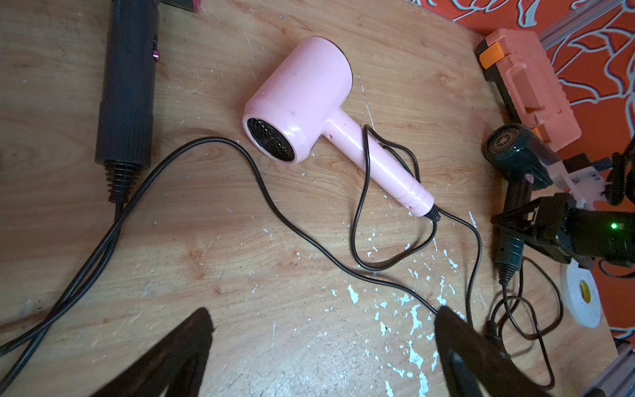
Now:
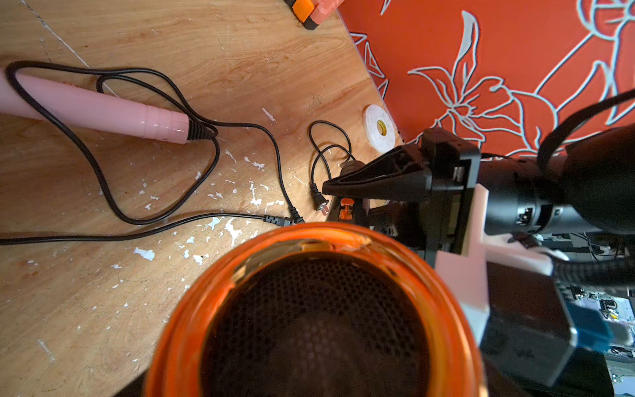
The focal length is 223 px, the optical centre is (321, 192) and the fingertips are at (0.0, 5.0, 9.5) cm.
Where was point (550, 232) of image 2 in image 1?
out of view
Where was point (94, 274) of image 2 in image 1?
[320, 289]
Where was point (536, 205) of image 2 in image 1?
out of view
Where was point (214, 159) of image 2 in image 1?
[426, 240]
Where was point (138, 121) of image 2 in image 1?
[405, 187]
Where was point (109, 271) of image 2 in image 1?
[329, 293]
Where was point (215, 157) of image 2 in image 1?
[428, 239]
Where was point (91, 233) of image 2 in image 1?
[332, 253]
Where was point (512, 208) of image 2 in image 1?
out of view
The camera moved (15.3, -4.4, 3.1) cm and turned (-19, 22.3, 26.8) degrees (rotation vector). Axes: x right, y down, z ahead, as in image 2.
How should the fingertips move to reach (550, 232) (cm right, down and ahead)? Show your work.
In image 1: out of view, so can't triangulate
Depth by eye ≈ 16.9 cm
Right of the camera = (x - centre x) · depth / focal length = (550 - 321) · 16.9 / 223 = 17.4 cm
Down from the camera = (y - centre y) · depth / focal length = (232 - 192) · 16.9 / 223 = 3.0 cm
From the fingertips = (right, down, depth) - fingertips = (17.4, 3.0, 16.9) - (0.0, 5.0, 9.5) = (17.4, -2.0, 7.4) cm
Is that point where the fingertips would close? no
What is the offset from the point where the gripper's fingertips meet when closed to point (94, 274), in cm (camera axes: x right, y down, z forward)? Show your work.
In image 1: (320, 289)
Lens distortion: small
Without the rotation = (320, 289) rotated by (19, -22.3, -26.8) degrees = (262, 224)
Shift in x = 262 - 94 = 168 px
Pixels from centre = 262 - 321 = -59 px
Depth = (focal length · move right - pixels from centre · move ahead) / shift = (223 · 15.3 - (-59) · 3.1) / 168 = (3411.9 - (-182.9)) / 168 = 3594.8 / 168 = 21.4 cm
Right of the camera ≈ -21.9 cm
Down from the camera ≈ 7.4 cm
From the fingertips = (right, down, depth) - fingertips = (-21.9, 7.4, 21.4) - (0.0, 5.0, 9.5) = (-21.9, 2.4, 11.9) cm
Is that point where the fingertips would close? no
